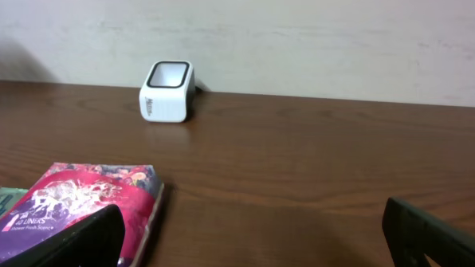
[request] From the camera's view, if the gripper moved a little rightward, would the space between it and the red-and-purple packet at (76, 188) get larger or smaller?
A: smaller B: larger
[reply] B
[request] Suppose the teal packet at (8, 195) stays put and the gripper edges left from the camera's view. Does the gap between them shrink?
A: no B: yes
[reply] B
